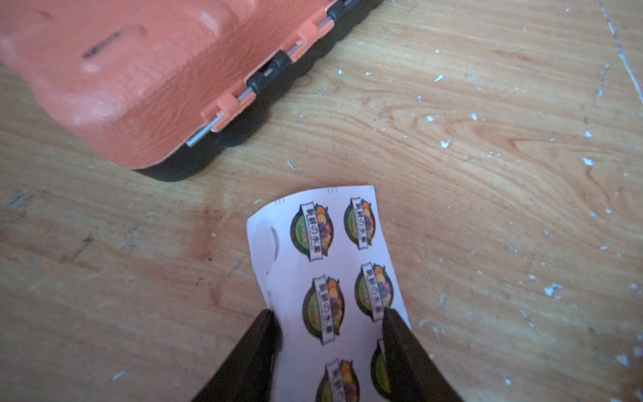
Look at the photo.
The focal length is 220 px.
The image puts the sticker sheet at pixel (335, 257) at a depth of 90 mm.
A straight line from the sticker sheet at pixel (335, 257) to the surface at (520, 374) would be 87 mm long.
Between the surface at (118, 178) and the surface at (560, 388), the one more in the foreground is the surface at (560, 388).
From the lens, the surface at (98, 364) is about 91 mm away.
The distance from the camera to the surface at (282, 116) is 131 mm.
